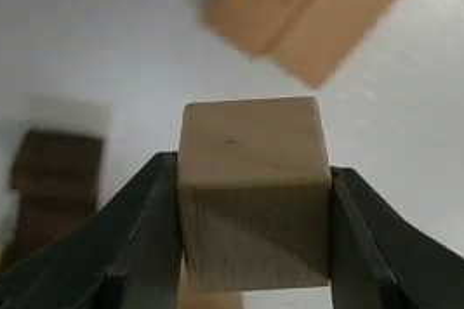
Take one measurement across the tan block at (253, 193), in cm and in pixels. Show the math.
Real size ≈ 3.9 cm
Endpoints: (249, 101), (259, 289)
Apparent size = sqrt((259 - 249)^2 + (289 - 101)^2) = 188 px
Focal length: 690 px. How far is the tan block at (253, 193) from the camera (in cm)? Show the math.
Distance = focal length * real size / apparent size = 690 * 3.9 / 188 = 14.3 cm
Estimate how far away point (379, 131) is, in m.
0.270
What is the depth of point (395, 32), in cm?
25.4
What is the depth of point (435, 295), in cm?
7.4
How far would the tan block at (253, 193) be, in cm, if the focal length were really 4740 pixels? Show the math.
Distance = focal length * real size / apparent size = 4740 * 3.9 / 188 = 98.3 cm
